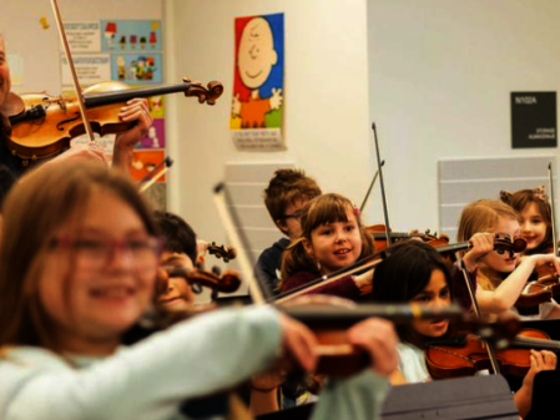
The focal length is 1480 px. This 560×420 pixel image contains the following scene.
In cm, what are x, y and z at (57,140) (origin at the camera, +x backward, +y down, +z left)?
(-365, -17, 54)

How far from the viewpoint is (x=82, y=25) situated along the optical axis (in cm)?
712

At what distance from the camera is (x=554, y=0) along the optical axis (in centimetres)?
650

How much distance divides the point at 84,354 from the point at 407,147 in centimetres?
469

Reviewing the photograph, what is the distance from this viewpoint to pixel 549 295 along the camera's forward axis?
4622mm

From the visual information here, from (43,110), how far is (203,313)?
221 cm

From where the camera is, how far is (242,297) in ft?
6.51

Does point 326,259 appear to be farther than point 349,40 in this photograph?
No

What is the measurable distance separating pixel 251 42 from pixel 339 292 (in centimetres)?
306

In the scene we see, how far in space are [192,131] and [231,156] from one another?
1.40ft

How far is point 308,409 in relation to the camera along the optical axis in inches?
107

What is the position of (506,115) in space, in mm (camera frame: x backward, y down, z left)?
(-6411, -409, -981)

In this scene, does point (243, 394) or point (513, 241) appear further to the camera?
point (513, 241)

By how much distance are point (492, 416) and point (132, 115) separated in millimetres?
1445

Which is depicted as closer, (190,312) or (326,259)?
(190,312)

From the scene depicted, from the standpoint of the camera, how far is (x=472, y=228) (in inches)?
192

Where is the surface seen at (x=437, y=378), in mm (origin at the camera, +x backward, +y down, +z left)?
(-3670, 418, -391)

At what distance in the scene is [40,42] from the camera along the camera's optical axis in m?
6.98

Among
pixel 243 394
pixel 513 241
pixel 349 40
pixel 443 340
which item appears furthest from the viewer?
pixel 349 40

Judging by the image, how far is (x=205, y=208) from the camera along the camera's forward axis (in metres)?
7.19

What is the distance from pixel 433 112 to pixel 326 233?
213cm

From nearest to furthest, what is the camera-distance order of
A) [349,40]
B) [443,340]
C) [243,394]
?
[243,394] < [443,340] < [349,40]

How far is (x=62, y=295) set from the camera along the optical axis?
5.02 ft
